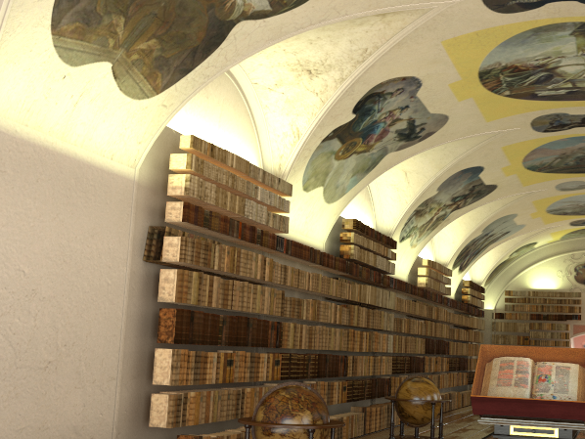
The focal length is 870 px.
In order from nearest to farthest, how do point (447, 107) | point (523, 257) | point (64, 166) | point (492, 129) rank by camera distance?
point (64, 166)
point (447, 107)
point (492, 129)
point (523, 257)

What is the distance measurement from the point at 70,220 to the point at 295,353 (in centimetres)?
652

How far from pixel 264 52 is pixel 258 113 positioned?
167 cm

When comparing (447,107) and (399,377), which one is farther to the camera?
(399,377)

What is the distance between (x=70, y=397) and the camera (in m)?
10.8

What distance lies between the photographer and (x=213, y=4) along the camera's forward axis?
37.0 feet

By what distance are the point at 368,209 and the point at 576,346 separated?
20376 mm

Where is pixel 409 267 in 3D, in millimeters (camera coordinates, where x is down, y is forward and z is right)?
(1482, 26590, 3611)

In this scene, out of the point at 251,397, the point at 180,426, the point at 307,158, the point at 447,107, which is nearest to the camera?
the point at 180,426

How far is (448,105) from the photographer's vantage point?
18000 mm

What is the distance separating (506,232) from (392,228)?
11.0 metres

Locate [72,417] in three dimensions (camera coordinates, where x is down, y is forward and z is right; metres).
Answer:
(2.42, 10.85, -2.65)

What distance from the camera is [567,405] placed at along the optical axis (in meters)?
8.60

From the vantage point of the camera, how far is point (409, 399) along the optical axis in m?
16.1

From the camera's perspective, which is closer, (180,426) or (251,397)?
(180,426)

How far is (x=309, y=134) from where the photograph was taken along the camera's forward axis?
15952mm

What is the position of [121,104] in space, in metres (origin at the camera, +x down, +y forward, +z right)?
(-1.48, 11.37, -2.17)

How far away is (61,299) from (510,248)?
28934 millimetres

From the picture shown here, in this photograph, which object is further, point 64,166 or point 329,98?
point 329,98

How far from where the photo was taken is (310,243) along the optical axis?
1863 centimetres

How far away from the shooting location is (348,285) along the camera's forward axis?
19.3 meters

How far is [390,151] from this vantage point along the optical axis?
19097 millimetres

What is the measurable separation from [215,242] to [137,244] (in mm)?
1859
